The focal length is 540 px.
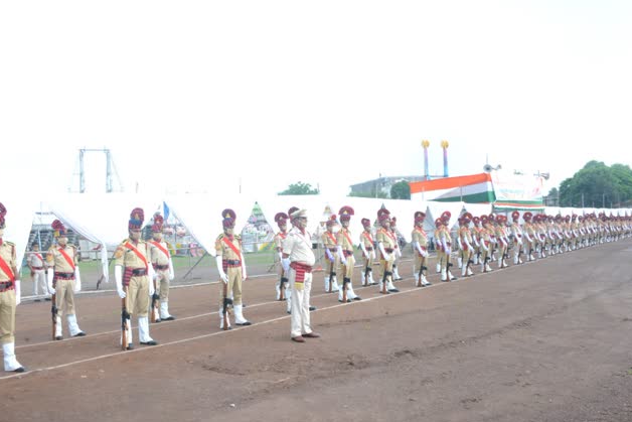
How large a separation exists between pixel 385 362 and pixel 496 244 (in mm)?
16996

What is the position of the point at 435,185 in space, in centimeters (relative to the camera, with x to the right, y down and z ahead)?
(980, -206, 4482)

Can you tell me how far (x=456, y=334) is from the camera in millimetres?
8855

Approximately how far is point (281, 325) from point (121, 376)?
3846mm

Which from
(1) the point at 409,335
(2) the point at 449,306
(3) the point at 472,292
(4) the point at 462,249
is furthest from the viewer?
(4) the point at 462,249

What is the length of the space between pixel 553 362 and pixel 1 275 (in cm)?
726

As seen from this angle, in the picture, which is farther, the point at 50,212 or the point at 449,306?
the point at 50,212

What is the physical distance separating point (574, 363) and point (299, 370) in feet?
11.3

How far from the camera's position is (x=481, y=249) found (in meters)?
20.6

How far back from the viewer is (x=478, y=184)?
40708mm

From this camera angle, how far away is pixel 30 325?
36.3 feet

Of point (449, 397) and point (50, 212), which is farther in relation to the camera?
point (50, 212)

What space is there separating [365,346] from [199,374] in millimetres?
2610

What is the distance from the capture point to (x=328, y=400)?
18.3ft

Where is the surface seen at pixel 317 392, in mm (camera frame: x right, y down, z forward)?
(16, 1987, 5898)

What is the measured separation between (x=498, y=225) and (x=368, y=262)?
843cm

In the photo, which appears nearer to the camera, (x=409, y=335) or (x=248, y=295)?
(x=409, y=335)

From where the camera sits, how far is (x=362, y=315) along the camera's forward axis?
10997 mm

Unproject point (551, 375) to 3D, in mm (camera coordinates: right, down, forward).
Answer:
(2748, 1913, 6362)

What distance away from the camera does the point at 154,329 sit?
10210 millimetres

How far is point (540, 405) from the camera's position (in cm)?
530

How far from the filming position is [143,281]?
28.2ft

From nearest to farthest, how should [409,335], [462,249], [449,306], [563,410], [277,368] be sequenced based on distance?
[563,410], [277,368], [409,335], [449,306], [462,249]
